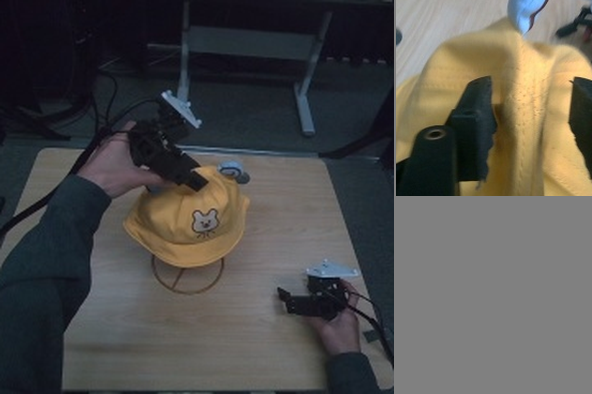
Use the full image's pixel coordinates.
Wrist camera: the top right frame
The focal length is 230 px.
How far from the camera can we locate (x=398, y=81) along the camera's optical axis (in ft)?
1.344

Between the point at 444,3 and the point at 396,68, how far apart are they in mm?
165

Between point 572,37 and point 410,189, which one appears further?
point 572,37

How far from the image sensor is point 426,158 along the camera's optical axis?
0.065 metres

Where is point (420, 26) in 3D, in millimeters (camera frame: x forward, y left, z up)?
(450, 140, 137)

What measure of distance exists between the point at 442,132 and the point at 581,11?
0.413 m

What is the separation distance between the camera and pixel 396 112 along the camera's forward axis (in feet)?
1.206

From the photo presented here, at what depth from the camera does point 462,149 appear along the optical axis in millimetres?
81

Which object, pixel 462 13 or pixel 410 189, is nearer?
pixel 410 189

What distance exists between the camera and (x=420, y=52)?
0.430m

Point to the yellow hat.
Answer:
(525, 82)

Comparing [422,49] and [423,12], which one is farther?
[423,12]

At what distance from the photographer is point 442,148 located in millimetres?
68

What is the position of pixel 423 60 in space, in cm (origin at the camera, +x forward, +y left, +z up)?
(42.5, 12.6, 6.8)

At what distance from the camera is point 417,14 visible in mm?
459

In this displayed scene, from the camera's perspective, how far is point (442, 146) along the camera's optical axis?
0.069 meters

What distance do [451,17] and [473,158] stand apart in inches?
16.69

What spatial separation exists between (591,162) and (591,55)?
397mm
